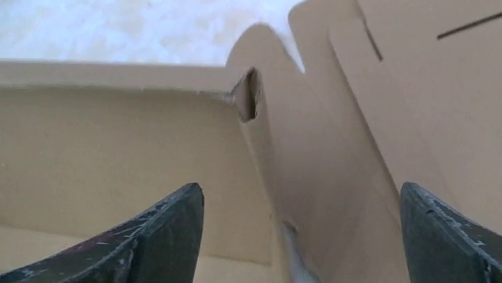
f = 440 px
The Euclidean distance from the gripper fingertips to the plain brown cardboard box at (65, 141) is 134 mm.
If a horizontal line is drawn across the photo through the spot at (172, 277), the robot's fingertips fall above it.
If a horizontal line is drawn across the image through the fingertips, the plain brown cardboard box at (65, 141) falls above it.
